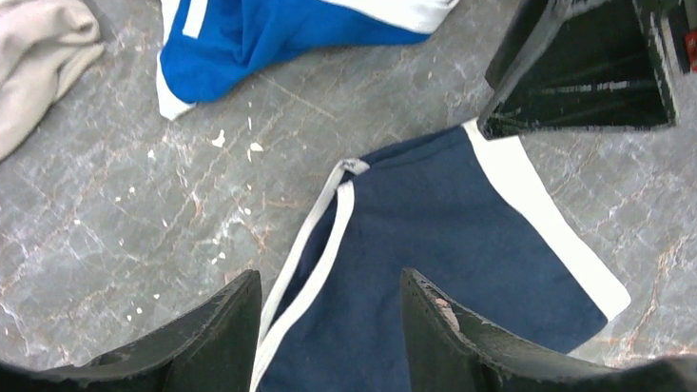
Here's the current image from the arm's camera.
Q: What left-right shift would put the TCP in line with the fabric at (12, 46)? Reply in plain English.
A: Around 19.3 centimeters left.
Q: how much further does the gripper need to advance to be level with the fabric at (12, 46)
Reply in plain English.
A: The fabric at (12, 46): 16.3 centimeters.
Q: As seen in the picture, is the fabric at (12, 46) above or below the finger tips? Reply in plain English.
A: In the picture, the fabric at (12, 46) is above the finger tips.
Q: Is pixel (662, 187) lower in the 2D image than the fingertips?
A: No.
